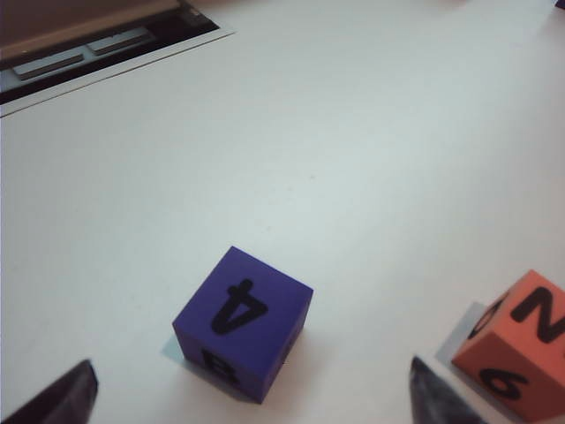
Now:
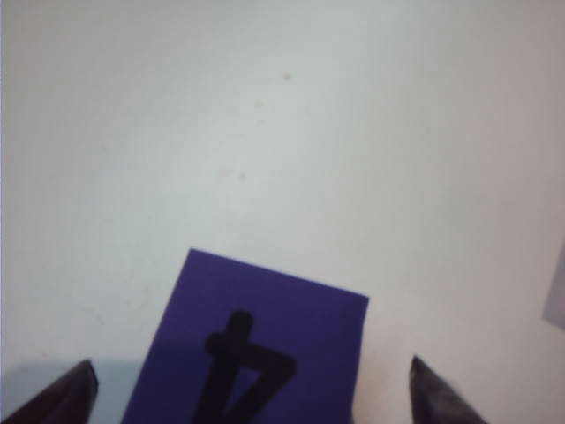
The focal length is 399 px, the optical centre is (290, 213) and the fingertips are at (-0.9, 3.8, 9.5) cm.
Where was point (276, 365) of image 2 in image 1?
[258, 306]
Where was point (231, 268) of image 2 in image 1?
[248, 259]
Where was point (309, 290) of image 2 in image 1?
[284, 278]
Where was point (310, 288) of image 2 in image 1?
[284, 277]
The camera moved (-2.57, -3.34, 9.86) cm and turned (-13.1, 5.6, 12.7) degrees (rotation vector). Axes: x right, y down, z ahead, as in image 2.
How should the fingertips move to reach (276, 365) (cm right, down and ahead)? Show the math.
In image 1: (258, 306)
Lens distortion: small
With the camera's turn undone = (258, 306) rotated by (13.1, -5.6, -12.7) degrees = (231, 223)
Shift in y = 223 - 365 = -142 px
Pixels from centre = 223 - 213 = 10 px
Depth = (focal length · move down - pixels from centre · move ahead) / shift = (399 · (-3.34) - 10 · 9.86) / (-142) = (-1332.66 - 98.6) / (-142) = -1431.26 / (-142) = 10.1 cm
Right of the camera = (x - centre x) · depth / focal length = (276 - 290) · 10.1 / 399 = -0.4 cm
Down from the camera = (y - centre y) · depth / focal length = (365 - 213) · 10.1 / 399 = 3.8 cm
From the fingertips = (right, down, depth) - fingertips = (-0.4, 3.8, 10.1) - (-0.9, 3.8, 9.5) = (0.5, 0.0, 0.6) cm
If I closed now, would that point be between the fingertips? maybe
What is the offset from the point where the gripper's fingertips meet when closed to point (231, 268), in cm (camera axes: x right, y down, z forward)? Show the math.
In image 1: (248, 259)
Lens distortion: small
With the camera's turn undone = (248, 259) rotated by (13.1, -5.6, -12.7) degrees = (210, 181)
Shift in y = 181 - 268 = -87 px
Pixels from centre = 181 - 213 = -32 px
Depth = (focal length · move down - pixels from centre · move ahead) / shift = (399 · (-3.34) - (-32) · 9.86) / (-87) = (-1332.66 - (-315.52)) / (-87) = -1017.14 / (-87) = 11.7 cm
Right of the camera = (x - centre x) · depth / focal length = (231 - 290) · 11.7 / 399 = -1.7 cm
Down from the camera = (y - centre y) · depth / focal length = (268 - 213) · 11.7 / 399 = 1.6 cm
From the fingertips = (right, down, depth) - fingertips = (-1.7, 1.6, 11.7) - (-0.9, 3.8, 9.5) = (-0.8, -2.2, 2.2) cm
If I closed now, would that point be between the fingertips? no
